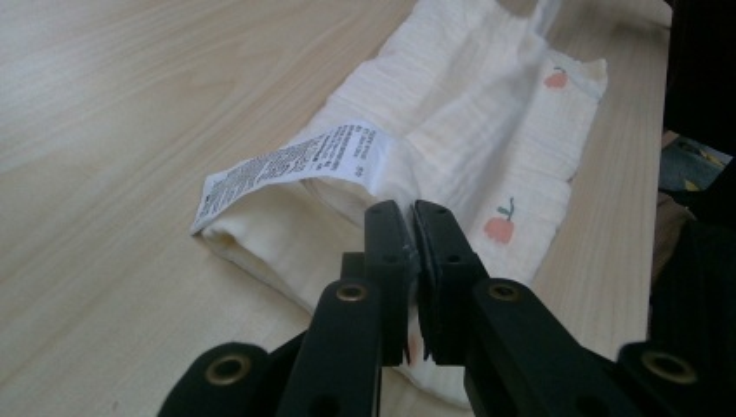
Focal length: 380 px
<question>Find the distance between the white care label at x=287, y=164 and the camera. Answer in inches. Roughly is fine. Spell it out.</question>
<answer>Five inches</answer>
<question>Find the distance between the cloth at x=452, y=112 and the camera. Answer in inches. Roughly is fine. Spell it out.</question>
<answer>Eight inches</answer>
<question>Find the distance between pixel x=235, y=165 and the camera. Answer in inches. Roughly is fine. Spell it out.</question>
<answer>Seven inches</answer>
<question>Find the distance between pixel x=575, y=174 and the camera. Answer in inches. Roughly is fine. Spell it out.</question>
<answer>Nine inches</answer>
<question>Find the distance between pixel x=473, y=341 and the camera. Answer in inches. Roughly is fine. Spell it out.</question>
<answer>Three inches</answer>
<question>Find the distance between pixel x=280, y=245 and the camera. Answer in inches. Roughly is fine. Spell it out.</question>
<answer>Five inches</answer>
